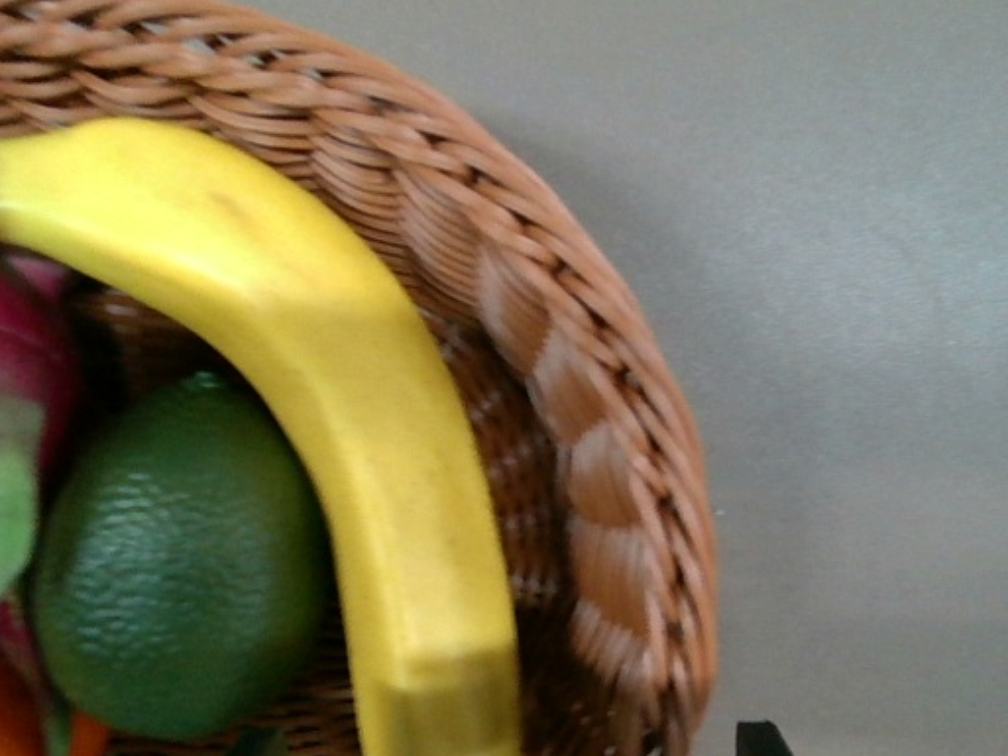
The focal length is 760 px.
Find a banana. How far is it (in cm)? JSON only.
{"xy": [154, 207], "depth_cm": 14.9}
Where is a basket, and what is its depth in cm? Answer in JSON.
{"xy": [590, 448], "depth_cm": 16.4}
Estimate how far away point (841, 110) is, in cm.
20.1
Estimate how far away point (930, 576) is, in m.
0.223
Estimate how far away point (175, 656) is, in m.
0.160
